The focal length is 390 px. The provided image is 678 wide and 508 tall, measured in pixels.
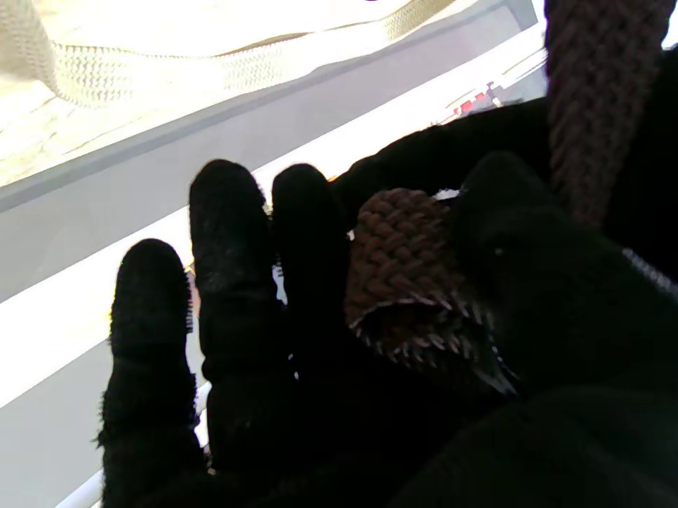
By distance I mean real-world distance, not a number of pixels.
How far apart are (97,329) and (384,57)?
0.558 m

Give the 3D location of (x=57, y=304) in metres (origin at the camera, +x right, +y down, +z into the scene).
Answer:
(-0.239, 0.043, 0.323)

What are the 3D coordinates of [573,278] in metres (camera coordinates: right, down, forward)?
(0.037, 0.004, 0.060)

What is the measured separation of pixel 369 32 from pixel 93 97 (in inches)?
14.61

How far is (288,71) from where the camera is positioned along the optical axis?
37.1 centimetres

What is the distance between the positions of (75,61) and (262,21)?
15.0 centimetres

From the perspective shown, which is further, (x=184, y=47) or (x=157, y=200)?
(x=157, y=200)

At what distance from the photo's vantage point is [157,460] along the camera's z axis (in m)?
0.091

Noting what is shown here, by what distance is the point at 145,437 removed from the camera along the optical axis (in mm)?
95

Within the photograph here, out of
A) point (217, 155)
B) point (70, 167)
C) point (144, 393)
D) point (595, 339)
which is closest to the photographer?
point (595, 339)

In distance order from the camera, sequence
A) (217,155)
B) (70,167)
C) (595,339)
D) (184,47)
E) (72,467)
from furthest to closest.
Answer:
(217,155) → (70,167) → (72,467) → (184,47) → (595,339)

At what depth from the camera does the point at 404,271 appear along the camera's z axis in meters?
0.087

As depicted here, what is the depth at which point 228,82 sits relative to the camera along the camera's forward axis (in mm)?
330

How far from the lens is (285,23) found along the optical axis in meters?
0.326

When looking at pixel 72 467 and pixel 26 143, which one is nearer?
pixel 26 143

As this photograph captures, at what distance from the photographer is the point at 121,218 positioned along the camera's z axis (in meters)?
0.365

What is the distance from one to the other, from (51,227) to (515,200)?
387 mm

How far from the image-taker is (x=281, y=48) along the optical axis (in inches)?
13.82

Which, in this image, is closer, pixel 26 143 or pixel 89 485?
pixel 26 143

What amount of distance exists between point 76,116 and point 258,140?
211 millimetres

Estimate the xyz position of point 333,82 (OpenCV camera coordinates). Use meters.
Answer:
(-0.008, -0.245, 0.550)

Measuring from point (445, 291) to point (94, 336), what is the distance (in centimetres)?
34.8

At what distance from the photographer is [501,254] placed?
0.230ft
